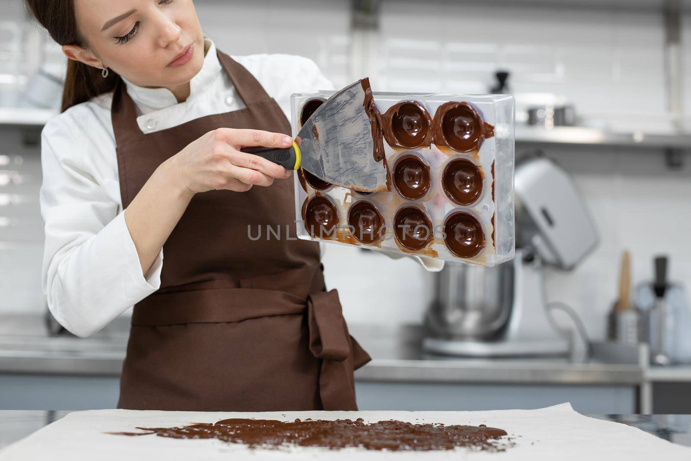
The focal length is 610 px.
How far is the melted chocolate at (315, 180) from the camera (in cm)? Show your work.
Edges: (297, 170), (330, 187)
Actual span ≈ 5.9 cm
Span in pixels = √((330 - 297)² + (187 - 170)²) = 37 px
Distance from the camera = focal length · actual span / span in pixels = 610 · 5.9 / 37 = 97.3 cm
